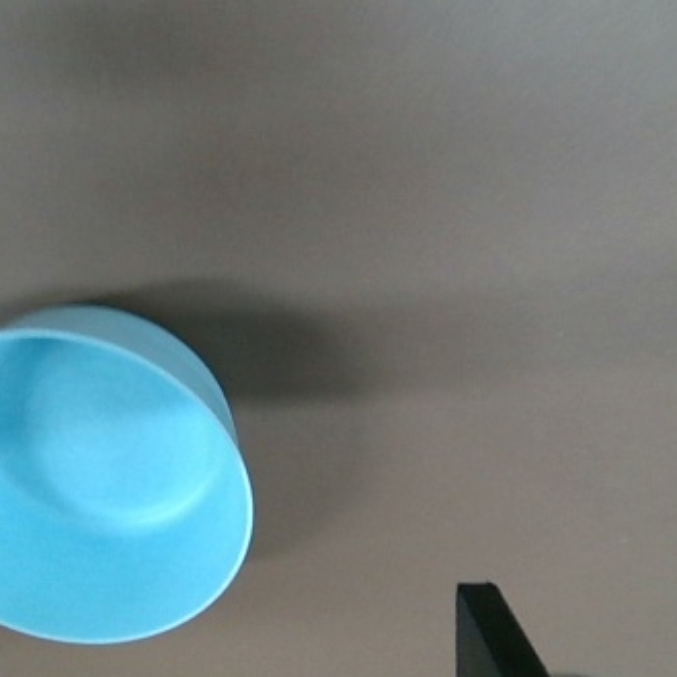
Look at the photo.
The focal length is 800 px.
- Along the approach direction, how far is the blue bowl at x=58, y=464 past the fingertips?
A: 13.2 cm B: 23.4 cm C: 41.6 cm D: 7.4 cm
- A
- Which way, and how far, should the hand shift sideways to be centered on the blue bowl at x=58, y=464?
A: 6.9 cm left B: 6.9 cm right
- A
